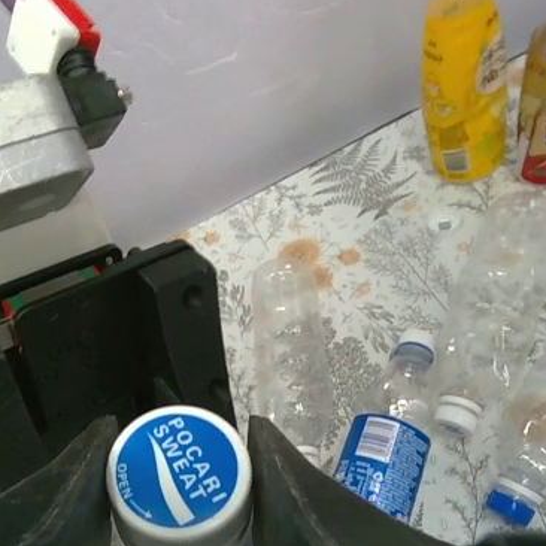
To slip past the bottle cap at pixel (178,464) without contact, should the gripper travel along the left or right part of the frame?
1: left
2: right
2: right

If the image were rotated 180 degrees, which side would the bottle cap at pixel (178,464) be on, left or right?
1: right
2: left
1: right

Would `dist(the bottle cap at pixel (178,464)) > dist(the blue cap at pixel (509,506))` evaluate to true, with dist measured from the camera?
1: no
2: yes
1: no

